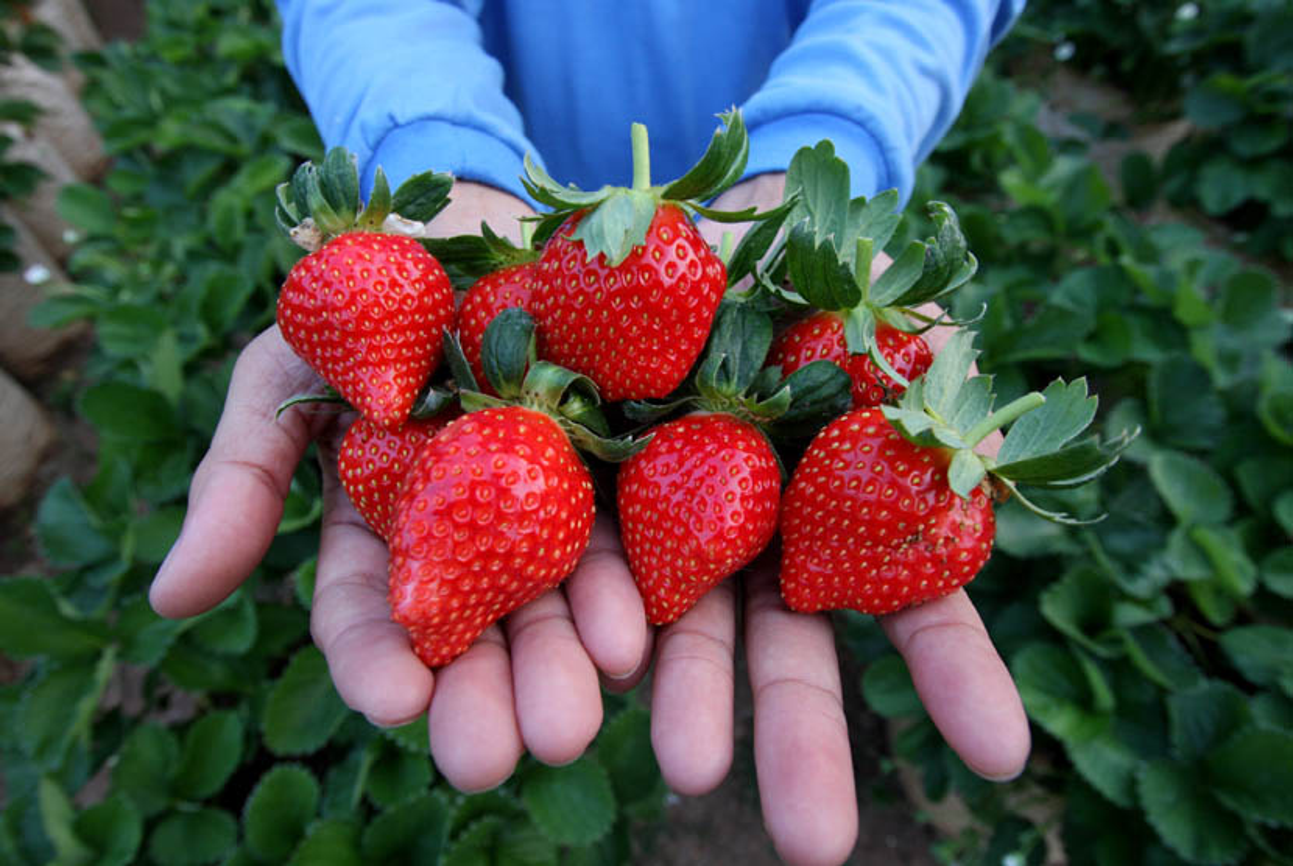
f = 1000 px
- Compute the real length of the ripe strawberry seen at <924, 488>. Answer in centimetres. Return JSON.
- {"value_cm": 6.9}
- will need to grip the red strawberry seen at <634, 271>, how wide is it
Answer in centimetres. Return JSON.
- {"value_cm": 4.4}
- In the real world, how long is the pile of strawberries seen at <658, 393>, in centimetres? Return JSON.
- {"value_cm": 17.0}
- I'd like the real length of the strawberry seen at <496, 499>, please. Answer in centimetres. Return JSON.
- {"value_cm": 6.2}
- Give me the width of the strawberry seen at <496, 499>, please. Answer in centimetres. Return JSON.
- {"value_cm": 3.6}
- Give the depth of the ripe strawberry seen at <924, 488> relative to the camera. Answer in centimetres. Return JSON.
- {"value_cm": 19.3}
